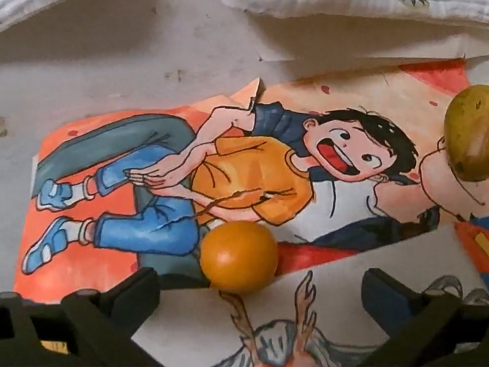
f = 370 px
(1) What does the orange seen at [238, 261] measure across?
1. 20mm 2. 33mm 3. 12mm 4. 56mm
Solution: 2.
